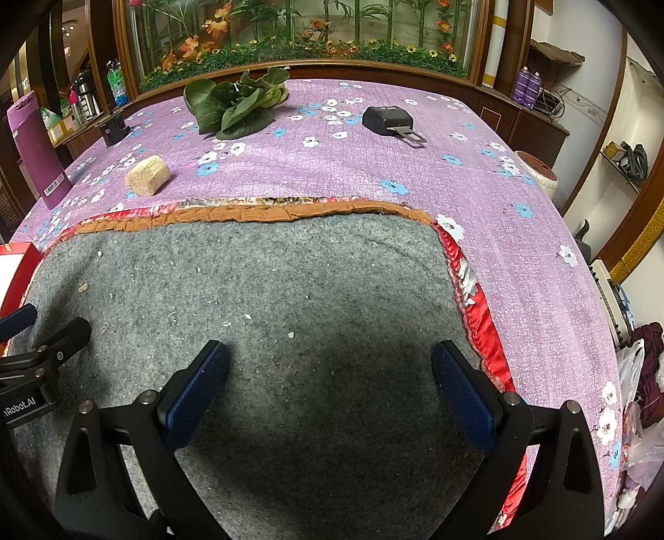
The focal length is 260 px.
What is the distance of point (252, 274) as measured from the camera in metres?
0.135

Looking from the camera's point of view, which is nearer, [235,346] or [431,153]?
[235,346]

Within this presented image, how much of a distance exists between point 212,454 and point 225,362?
44mm

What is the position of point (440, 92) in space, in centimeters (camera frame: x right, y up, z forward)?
(51.4, 83.4, 87.6)

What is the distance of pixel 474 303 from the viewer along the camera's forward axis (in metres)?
0.119

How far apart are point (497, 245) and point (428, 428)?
0.443 feet

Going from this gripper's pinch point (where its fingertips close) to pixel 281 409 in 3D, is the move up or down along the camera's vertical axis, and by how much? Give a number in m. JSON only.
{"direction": "down", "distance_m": 0.020}

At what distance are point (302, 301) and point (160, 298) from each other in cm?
8.5

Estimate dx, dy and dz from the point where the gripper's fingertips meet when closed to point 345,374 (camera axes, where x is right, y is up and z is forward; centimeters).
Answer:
(0.6, -0.7, -2.5)

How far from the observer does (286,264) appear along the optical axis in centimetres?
13.8

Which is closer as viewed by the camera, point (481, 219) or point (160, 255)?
point (160, 255)

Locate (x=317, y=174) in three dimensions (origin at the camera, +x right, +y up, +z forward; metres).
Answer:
(-0.009, 0.081, 0.198)

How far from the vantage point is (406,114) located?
0.248 meters

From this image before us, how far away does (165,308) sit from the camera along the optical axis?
0.398 ft

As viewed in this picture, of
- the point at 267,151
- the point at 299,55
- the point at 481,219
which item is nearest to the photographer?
the point at 481,219

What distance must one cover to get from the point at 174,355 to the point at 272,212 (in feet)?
0.333

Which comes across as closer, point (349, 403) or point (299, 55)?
point (349, 403)

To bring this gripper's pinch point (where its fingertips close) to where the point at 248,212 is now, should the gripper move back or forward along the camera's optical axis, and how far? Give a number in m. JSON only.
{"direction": "forward", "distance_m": 0.025}

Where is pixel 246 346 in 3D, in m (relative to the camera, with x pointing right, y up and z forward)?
(-0.038, -0.034, 0.112)

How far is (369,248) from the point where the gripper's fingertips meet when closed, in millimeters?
57

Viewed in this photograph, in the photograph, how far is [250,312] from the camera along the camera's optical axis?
0.122m

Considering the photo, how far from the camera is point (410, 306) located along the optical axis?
12.2 cm

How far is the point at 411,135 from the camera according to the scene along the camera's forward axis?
252 mm

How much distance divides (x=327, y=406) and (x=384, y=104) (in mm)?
404

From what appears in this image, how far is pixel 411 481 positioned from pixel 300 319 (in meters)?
0.091

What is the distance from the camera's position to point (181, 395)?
0.067 m

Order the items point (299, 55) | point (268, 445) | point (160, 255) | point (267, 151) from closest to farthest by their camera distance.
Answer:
point (268, 445)
point (160, 255)
point (267, 151)
point (299, 55)
